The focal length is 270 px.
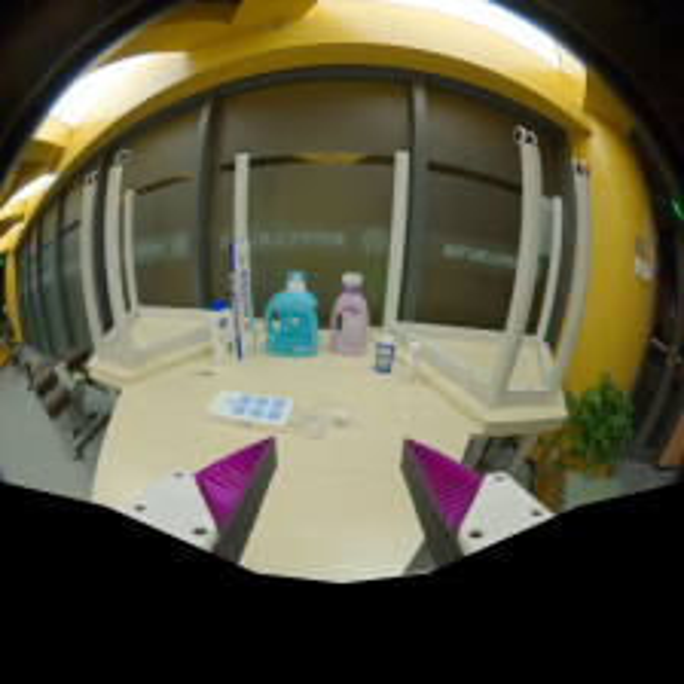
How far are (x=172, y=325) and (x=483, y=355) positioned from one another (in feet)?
4.333

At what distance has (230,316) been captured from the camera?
0.783 metres

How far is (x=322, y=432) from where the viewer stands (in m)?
0.571

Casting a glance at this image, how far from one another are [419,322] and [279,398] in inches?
32.20

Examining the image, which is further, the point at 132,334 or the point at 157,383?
the point at 132,334

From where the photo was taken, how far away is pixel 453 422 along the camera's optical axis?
60.6 centimetres

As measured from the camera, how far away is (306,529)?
0.346 m

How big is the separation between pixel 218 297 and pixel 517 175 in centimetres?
161.0

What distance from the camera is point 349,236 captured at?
3.569 ft

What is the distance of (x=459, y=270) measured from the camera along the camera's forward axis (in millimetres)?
1101

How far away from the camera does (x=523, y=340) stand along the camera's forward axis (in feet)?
3.293

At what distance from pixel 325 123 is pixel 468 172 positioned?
0.663 m

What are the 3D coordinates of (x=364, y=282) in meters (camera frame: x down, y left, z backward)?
(-0.260, -0.100, -1.166)

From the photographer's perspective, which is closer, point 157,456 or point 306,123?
point 157,456

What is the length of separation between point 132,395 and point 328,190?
106.3 centimetres

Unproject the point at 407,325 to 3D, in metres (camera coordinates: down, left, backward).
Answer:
(-0.062, -0.253, -1.018)

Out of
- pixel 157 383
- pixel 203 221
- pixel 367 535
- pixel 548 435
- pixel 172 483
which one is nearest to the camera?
pixel 172 483

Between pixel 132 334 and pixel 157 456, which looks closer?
pixel 157 456

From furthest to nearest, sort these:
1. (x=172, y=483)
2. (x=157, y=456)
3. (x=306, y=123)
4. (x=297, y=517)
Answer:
(x=306, y=123), (x=157, y=456), (x=297, y=517), (x=172, y=483)

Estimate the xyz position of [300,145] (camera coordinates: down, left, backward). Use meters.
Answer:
(-0.850, 0.181, -0.917)

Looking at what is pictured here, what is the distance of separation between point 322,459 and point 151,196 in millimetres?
1542

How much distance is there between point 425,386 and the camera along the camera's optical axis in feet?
2.503

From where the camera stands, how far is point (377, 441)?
554 mm
